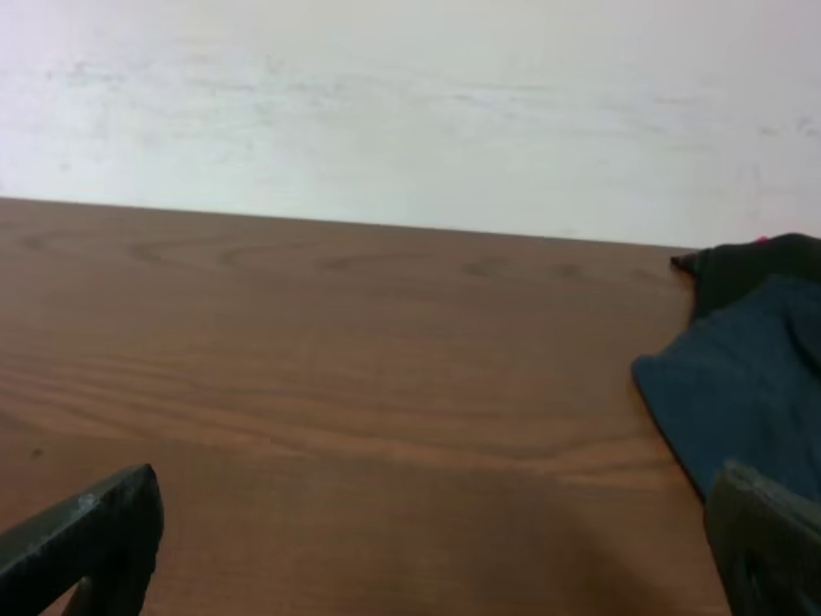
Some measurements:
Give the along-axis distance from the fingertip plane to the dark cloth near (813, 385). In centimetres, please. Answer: 23.8
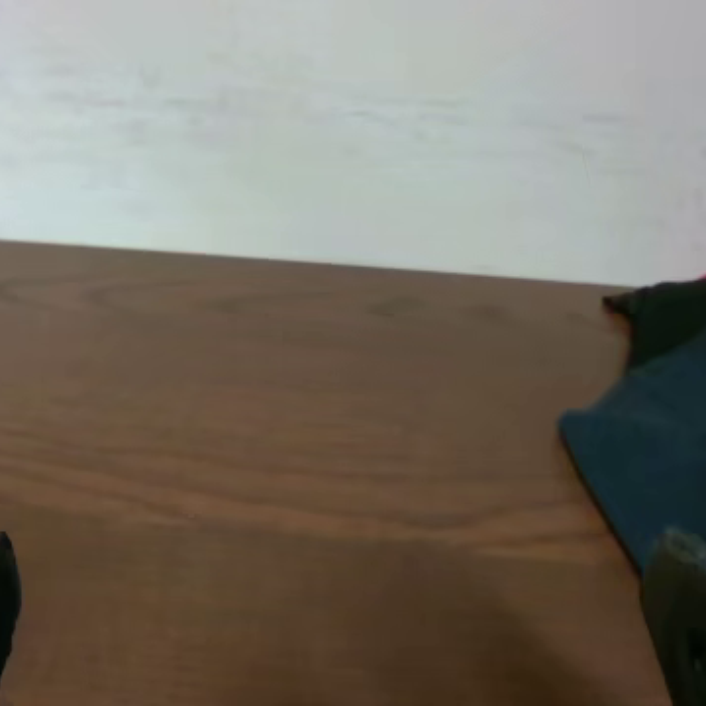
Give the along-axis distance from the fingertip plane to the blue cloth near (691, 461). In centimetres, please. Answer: 22.9
